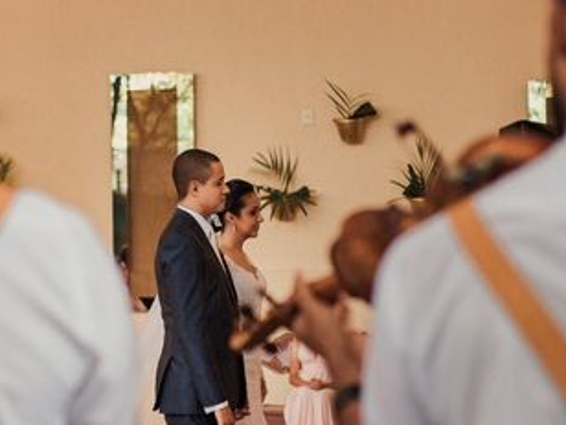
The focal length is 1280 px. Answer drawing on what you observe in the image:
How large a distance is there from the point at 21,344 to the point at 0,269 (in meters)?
0.09

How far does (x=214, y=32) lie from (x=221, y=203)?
17.7ft

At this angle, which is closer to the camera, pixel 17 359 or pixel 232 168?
pixel 17 359

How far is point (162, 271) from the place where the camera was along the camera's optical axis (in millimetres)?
4856

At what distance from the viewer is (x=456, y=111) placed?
385 inches

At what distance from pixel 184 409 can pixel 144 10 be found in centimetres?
619

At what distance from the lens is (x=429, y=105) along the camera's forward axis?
9.82 m

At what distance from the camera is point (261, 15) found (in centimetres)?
1018

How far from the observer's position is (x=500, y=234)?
4.48ft

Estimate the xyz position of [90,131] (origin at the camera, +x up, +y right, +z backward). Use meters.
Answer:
(0.66, -1.57, -10.42)

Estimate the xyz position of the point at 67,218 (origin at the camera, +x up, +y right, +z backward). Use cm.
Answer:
(-1, -25, -148)

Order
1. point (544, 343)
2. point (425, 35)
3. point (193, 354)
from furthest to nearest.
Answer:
1. point (425, 35)
2. point (193, 354)
3. point (544, 343)

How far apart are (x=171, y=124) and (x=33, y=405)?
890cm

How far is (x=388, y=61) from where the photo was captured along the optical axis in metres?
9.94

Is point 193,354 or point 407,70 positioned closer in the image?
point 193,354

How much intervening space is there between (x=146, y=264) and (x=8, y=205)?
29.3 ft

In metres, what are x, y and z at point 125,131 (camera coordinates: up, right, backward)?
(0.66, -1.27, -10.34)

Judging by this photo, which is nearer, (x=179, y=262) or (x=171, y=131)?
(x=179, y=262)

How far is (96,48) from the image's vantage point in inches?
412

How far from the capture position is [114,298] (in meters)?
1.52

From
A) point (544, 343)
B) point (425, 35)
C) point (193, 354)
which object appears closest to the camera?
point (544, 343)

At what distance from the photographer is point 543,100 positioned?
9.62 metres

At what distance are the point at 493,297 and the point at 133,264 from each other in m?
9.15
